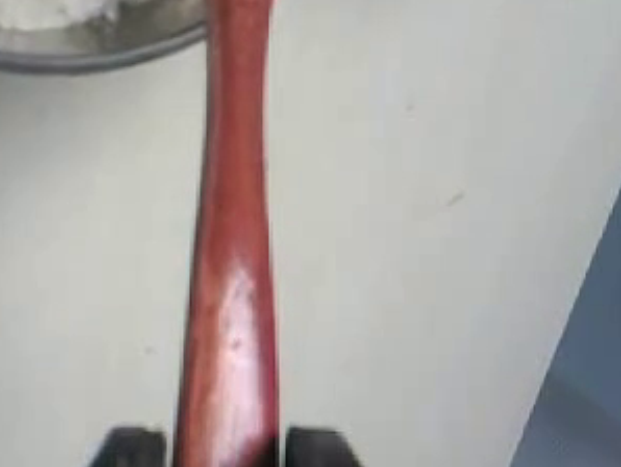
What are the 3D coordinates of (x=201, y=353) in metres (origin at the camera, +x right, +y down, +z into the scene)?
(-0.012, 0.013, 0.109)

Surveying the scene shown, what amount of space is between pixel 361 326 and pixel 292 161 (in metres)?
0.129

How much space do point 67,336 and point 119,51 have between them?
154 mm

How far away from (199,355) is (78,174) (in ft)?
0.538

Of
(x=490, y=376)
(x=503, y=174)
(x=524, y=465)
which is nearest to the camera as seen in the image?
(x=503, y=174)

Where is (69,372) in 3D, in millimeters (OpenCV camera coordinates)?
(-73, 42, 305)

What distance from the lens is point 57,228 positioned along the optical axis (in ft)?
0.881

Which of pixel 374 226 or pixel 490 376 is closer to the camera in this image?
pixel 374 226

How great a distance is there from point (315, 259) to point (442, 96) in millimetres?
77

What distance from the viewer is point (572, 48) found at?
450 millimetres

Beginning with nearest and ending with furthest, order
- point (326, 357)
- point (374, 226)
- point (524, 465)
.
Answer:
point (374, 226) < point (326, 357) < point (524, 465)

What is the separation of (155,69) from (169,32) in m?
0.100

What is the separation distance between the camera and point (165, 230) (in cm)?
30.4

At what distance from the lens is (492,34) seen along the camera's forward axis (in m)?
0.391

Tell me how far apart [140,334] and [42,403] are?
1.48 inches

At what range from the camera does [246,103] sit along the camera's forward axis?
0.401 ft

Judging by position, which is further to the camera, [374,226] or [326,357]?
[326,357]

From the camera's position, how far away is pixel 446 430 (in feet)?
1.997

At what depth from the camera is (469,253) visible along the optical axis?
0.490 metres

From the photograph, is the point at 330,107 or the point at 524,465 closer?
the point at 330,107

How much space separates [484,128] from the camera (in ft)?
1.408

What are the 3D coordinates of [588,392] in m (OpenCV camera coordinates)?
(0.276, 0.159, 1.052)

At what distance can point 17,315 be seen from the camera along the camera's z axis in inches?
10.82
